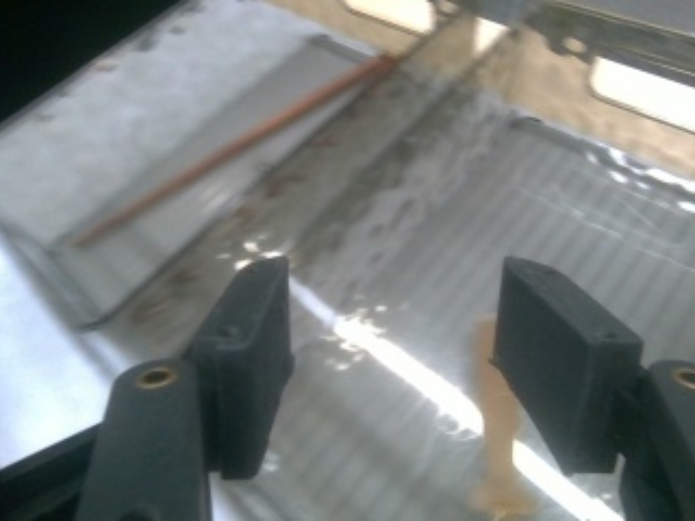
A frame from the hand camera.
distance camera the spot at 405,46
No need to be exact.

about 33 cm

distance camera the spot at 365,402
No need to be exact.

about 22 cm

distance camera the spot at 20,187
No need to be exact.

about 27 cm

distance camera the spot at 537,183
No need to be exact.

about 27 cm

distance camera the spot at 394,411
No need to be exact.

about 21 cm

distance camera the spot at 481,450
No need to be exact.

about 20 cm

